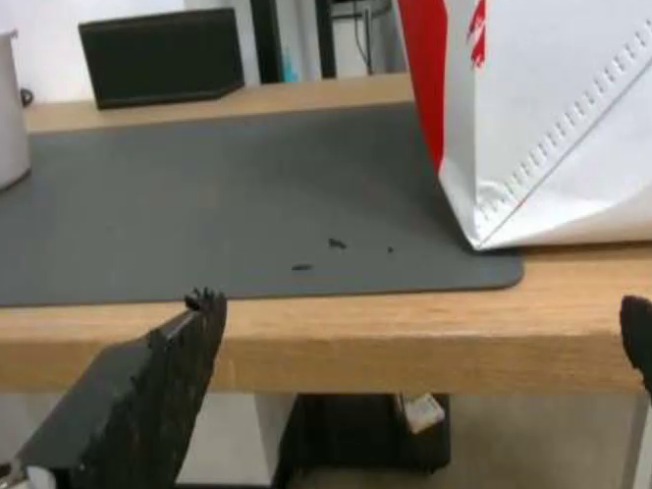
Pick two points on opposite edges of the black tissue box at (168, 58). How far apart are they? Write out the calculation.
Real size ≈ 23.2 cm
Edges: (89, 67), (240, 50)
Size in the image = √((240 - 89)² + (67 - 50)²) = 152 px
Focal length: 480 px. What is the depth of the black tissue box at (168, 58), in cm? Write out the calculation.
Depth = focal length × real size / size in the image = 480 × 23.2 / 152 = 73.3 cm
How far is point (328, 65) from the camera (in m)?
1.514
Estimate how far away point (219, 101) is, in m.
0.720
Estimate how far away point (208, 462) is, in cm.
122.0
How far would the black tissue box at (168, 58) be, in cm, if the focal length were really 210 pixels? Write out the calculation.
Depth = focal length × real size / size in the image = 210 × 23.2 / 152 = 32.1 cm
